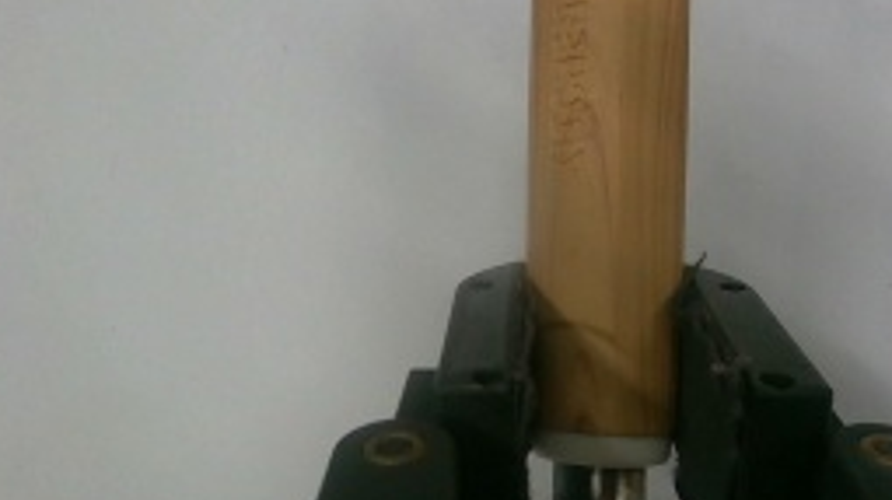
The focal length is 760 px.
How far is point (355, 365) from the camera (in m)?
0.167
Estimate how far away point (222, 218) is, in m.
0.180
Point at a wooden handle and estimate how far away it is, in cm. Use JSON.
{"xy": [610, 50], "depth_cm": 9.7}
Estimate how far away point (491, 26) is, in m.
0.189
